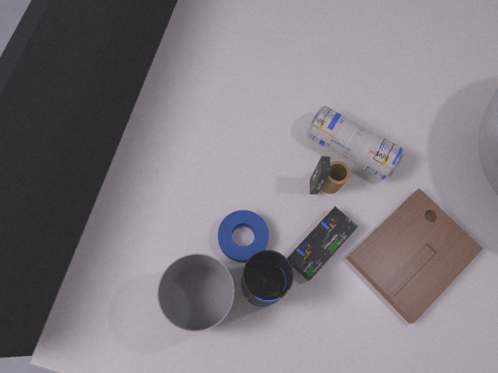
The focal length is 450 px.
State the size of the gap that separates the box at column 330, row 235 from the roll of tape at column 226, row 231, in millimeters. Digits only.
32
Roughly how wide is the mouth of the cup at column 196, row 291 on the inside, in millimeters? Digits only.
86
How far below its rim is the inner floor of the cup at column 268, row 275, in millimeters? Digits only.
80
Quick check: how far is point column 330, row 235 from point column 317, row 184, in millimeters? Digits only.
71
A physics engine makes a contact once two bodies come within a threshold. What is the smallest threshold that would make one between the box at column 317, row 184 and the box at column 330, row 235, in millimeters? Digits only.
30
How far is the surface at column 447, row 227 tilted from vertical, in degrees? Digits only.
90
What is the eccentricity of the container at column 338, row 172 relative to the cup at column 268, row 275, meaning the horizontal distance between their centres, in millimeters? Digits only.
176
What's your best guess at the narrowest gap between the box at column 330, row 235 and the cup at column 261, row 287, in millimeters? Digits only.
17
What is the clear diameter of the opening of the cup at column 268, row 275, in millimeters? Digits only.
56
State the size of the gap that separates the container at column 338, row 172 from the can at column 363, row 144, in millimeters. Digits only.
22
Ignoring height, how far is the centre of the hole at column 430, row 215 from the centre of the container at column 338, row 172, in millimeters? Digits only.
145
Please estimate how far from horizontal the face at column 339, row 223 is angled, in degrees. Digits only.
0
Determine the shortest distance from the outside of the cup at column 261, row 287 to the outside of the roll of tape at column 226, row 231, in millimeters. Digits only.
5
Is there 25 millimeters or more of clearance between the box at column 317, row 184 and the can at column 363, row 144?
Yes.
